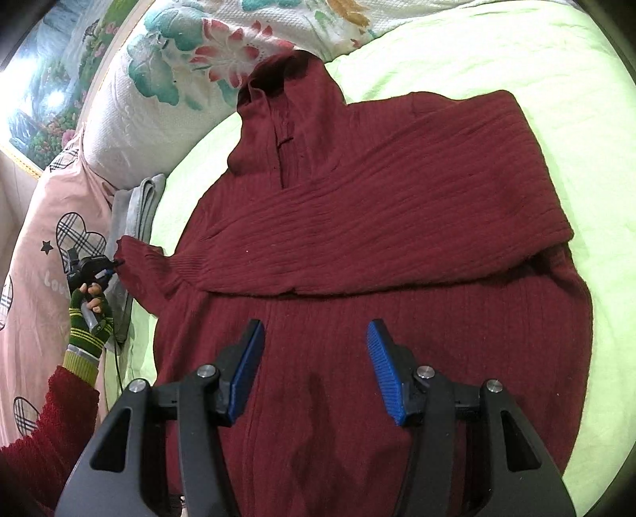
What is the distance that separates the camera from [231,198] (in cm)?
32.8

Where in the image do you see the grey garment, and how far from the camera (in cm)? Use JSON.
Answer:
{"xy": [139, 207], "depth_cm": 50.7}

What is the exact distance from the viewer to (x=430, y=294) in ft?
0.441

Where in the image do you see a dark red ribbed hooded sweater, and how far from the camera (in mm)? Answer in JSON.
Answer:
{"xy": [378, 247], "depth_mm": 174}

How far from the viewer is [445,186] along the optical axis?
0.499ft

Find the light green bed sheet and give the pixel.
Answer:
[516,52]

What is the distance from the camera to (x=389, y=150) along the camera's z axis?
0.201 m

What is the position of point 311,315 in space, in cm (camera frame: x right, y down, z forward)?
(-0.3, 3.9, 18.7)

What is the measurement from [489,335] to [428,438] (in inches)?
3.06

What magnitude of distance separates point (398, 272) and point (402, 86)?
23.3 centimetres

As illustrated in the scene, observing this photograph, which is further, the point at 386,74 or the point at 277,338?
the point at 386,74

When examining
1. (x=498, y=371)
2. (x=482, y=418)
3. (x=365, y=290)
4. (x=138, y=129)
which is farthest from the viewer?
(x=138, y=129)

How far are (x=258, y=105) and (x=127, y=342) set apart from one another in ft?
1.886

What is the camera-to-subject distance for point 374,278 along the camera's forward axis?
16.5cm

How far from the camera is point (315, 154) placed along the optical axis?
264 mm

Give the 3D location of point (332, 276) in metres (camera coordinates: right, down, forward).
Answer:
(0.013, 0.010, 0.189)

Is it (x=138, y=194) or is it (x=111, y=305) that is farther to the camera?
(x=138, y=194)

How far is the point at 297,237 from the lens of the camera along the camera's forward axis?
0.770 ft

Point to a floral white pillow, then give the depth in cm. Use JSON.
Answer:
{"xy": [171, 80], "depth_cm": 33.8}

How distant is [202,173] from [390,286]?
17.39 inches

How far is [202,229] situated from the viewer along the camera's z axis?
1.115ft
